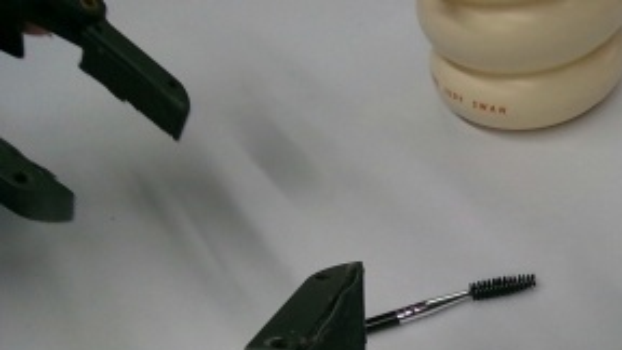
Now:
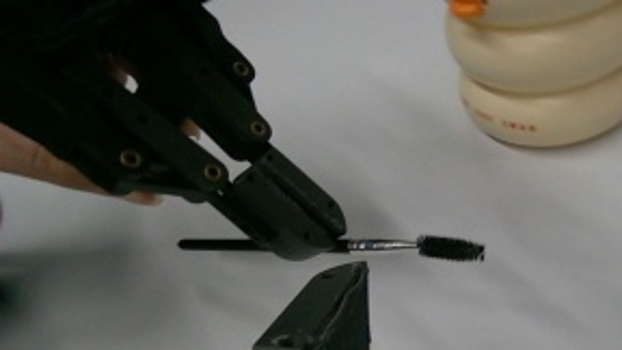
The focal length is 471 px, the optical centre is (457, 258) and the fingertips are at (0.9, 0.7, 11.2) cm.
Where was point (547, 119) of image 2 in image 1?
[517, 102]
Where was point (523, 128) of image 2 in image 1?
[493, 110]
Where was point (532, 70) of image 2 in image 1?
[503, 49]
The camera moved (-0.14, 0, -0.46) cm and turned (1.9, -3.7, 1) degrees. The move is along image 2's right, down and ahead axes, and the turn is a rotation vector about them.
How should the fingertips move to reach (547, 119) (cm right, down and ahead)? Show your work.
Match in image 1: (517, 102)
Lens distortion: small
Without the rotation = (517, 102) rotated by (-1.9, 3.7, -1) degrees = (545, 116)
Shift in y = 116 - 119 = -3 px, too small to triangulate
Depth ~ 22.3 cm
Right of the camera = (x - centre x) * depth / focal length = (547 - 457) * 22.3 / 471 = 4.3 cm
Down from the camera = (y - centre y) * depth / focal length = (119 - 258) * 22.3 / 471 = -6.6 cm
Offset = (right, down, depth) - fingertips = (4.3, -6.6, 22.3) - (0.9, 0.7, 11.2) = (3.4, -7.3, 11.1) cm
Would closing now pinch that exact spot? no
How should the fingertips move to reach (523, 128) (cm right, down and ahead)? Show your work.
Match in image 1: (493, 110)
Lens distortion: small
Without the rotation = (493, 110) rotated by (-1.9, 3.7, -1) degrees = (521, 125)
Shift in y = 125 - 128 = -3 px, too small to triangulate
Depth ~ 22.9 cm
Right of the camera = (x - centre x) * depth / focal length = (523 - 457) * 22.9 / 471 = 3.2 cm
Down from the camera = (y - centre y) * depth / focal length = (128 - 258) * 22.9 / 471 = -6.3 cm
Offset = (right, down, depth) - fingertips = (3.2, -6.3, 22.9) - (0.9, 0.7, 11.2) = (2.3, -7.0, 11.7) cm
Would closing now pinch that exact spot? no
